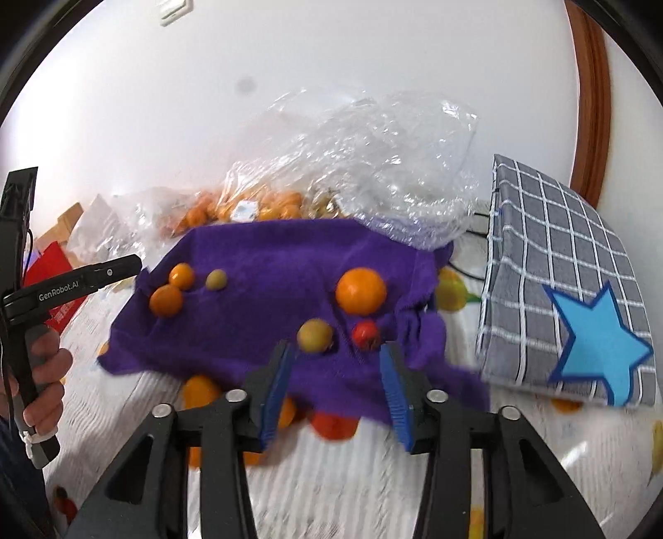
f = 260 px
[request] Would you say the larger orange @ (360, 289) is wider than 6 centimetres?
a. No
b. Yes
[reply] a
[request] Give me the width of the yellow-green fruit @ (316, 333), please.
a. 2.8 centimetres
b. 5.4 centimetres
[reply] a
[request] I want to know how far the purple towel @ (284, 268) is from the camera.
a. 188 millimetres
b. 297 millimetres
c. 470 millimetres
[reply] b
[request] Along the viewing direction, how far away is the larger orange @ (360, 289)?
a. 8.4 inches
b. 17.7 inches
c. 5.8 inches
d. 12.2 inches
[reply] a
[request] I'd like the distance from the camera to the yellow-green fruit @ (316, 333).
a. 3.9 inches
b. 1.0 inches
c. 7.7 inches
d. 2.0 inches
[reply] c
